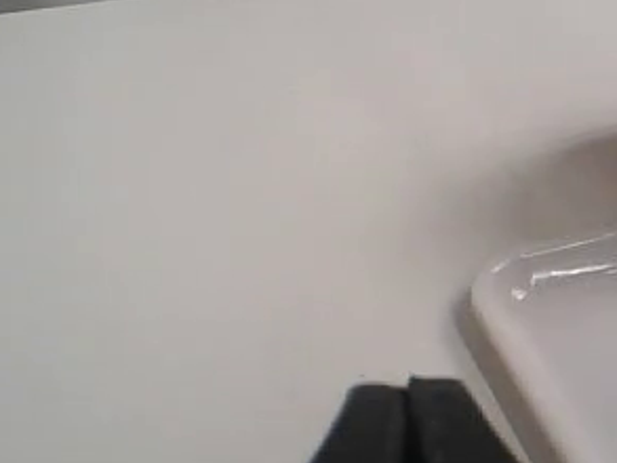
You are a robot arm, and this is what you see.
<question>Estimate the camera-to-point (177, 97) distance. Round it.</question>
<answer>0.55 m</answer>
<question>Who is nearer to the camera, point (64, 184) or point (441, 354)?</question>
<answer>point (441, 354)</answer>
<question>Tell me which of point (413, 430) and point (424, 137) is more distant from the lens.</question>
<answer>point (424, 137)</answer>
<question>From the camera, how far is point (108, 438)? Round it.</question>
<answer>0.38 m</answer>
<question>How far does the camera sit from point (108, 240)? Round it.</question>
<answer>0.47 m</answer>
